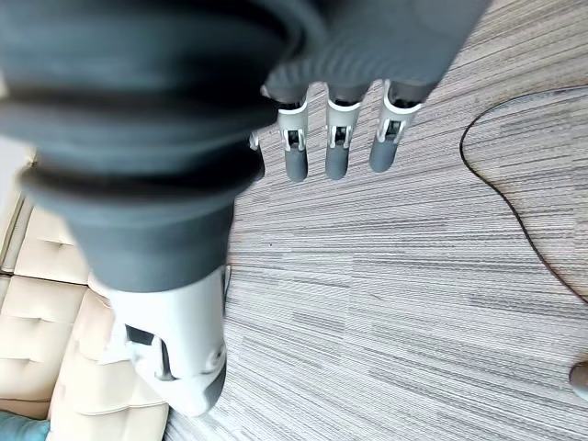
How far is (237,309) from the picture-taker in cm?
115.2

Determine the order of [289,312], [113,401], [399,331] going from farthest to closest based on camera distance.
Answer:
[113,401] → [289,312] → [399,331]

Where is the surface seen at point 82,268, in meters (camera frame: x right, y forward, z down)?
(-1.034, 1.553, 0.184)

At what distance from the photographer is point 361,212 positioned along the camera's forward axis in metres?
0.847

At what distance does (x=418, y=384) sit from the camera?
0.639 meters

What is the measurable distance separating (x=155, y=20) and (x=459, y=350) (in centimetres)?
73.0

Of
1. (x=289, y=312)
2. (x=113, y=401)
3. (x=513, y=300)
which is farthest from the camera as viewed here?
(x=113, y=401)

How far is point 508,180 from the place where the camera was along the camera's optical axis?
603 mm

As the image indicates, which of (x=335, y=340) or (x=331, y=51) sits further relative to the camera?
(x=335, y=340)

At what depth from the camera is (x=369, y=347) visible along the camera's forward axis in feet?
2.422

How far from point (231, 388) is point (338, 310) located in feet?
1.780

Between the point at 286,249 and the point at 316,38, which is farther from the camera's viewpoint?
the point at 286,249

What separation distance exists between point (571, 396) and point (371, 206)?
1.782 feet

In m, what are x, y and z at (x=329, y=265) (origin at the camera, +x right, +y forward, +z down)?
(0.155, 0.886, 0.098)

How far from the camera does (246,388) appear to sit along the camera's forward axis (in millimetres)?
1012

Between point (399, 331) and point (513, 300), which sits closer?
point (513, 300)

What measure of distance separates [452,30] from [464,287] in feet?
2.219

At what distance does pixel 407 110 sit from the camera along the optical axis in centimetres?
12.0

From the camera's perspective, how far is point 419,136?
77.0cm

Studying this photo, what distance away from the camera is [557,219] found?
534 millimetres

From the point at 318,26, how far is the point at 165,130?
3.8 cm

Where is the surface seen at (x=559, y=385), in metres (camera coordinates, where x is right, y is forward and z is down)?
(0.469, 0.480, 0.253)
